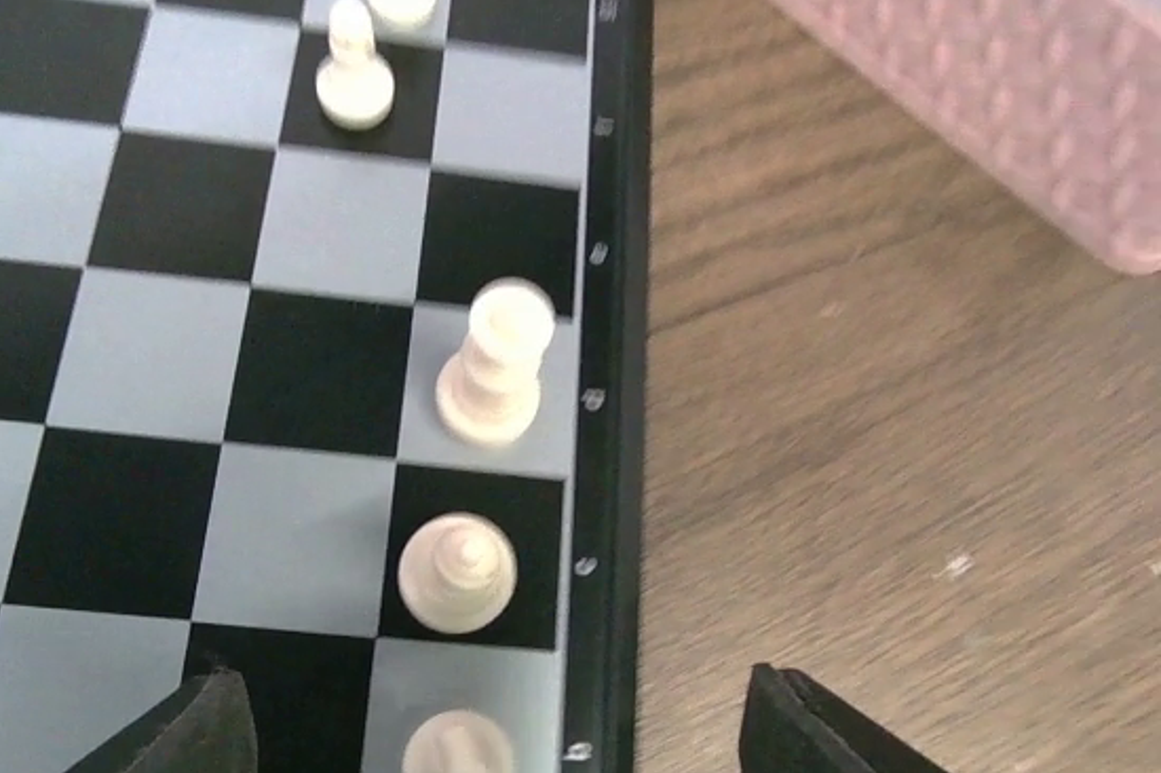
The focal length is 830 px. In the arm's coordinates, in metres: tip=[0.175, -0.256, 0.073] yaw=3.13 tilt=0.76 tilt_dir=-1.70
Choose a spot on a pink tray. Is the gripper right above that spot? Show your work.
Pink tray: pixel (1007, 22)
Going straight down, the gripper lands at: (469, 715)
Offset right in the image ≈ 0.115 m
Offset up in the image ≈ 0.140 m
Image right, in the arm's axes = (cos(yaw), sin(yaw)) = (cos(3.13), sin(3.13)) = (-1.000, 0.012)
Image up, in the arm's axes = (-sin(yaw), cos(yaw)) = (-0.012, -1.000)
Move = offset right * image right + offset up * image up = 0.115 * (-1.000, 0.012) + 0.140 * (-0.012, -1.000) = (-0.117, -0.139) m
New position = tip + move = (0.175, -0.256) + (-0.117, -0.139) = (0.058, -0.395) m
Length of the move = sqrt((-0.117)^2 + (-0.139)^2) = 0.182 m
Lined up (within 0.02 m)? 0.182 >= 0.02, so no
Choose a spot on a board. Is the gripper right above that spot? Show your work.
Board: pixel (140, 313)
Going straight down, the gripper lands at: (469, 715)
Offset right in the image ≈ -0.063 m
Offset up in the image ≈ 0.071 m
Image right, in the arm's axes = (cos(yaw), sin(yaw)) = (cos(3.13), sin(3.13)) = (-1.000, 0.012)
Image up, in the arm's axes = (-sin(yaw), cos(yaw)) = (-0.012, -1.000)
Move = offset right * image right + offset up * image up = -0.063 * (-1.000, 0.012) + 0.071 * (-0.012, -1.000) = (0.062, -0.072) m
New position = tip + move = (0.175, -0.256) + (0.062, -0.072) = (0.237, -0.328) m
Length of the move = sqrt(0.062^2 + (-0.072)^2) = 0.095 m
Lined up (within 0.02 m)? 0.095 >= 0.02, so no
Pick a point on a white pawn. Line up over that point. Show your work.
White pawn: pixel (355, 85)
Going straight down, the gripper lands at: (469, 715)
Offset right in the image ≈ -0.024 m
Offset up in the image ≈ 0.120 m
Image right, in the arm's axes = (cos(yaw), sin(yaw)) = (cos(3.13), sin(3.13)) = (-1.000, 0.012)
Image up, in the arm's axes = (-sin(yaw), cos(yaw)) = (-0.012, -1.000)
Move = offset right * image right + offset up * image up = -0.024 * (-1.000, 0.012) + 0.120 * (-0.012, -1.000) = (0.023, -0.120) m
New position = tip + move = (0.175, -0.256) + (0.023, -0.120) = (0.198, -0.376) m
Length of the move = sqrt(0.023^2 + (-0.120)^2) = 0.122 m
Already lined up (within 0.02 m)? 0.122 >= 0.02, so no
